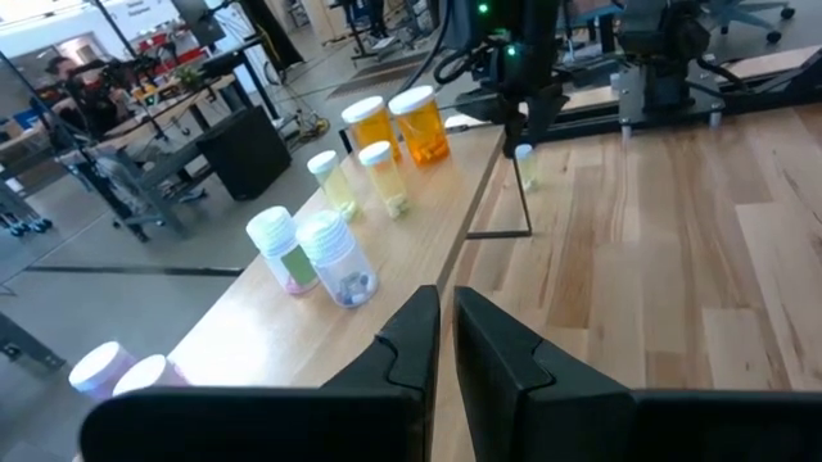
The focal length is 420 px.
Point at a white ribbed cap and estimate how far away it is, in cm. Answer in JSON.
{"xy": [375, 153], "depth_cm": 32.3}
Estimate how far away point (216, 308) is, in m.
0.34
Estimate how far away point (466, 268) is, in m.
0.49
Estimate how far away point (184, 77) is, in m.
3.17
